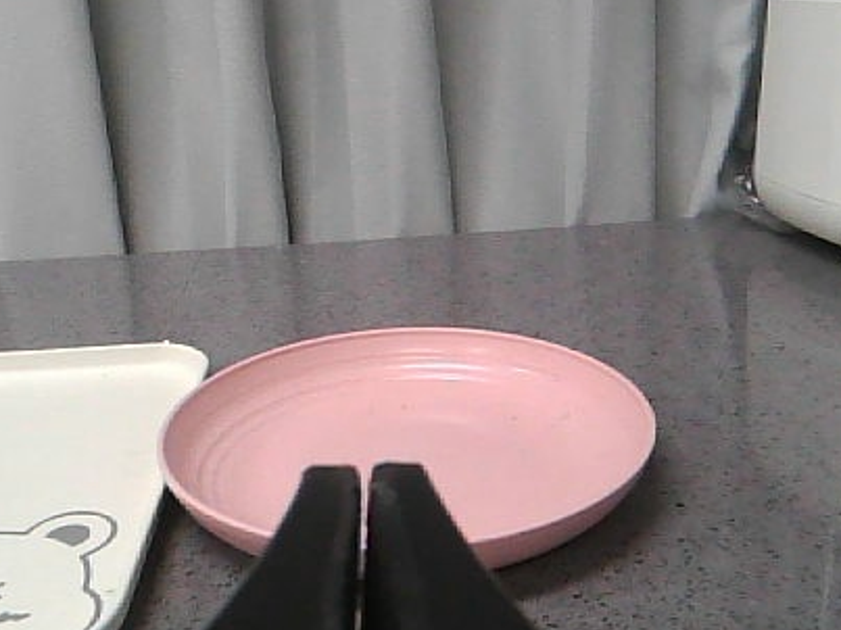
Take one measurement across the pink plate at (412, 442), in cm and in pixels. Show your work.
Physical size ≈ 18.9 cm
Opposite edges: (166, 428), (645, 457)
Apparent size = √((645 - 166)² + (457 - 428)²) = 480 px
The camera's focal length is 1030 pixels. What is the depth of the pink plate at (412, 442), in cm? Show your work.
Depth = focal length · physical size / apparent size = 1030 · 18.9 / 480 = 40.6 cm
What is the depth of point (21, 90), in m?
0.756
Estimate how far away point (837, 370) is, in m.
0.505
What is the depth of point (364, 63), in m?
0.768
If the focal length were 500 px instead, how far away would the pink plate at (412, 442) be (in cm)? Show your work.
Depth = focal length · physical size / apparent size = 500 · 18.9 / 480 = 19.7 cm
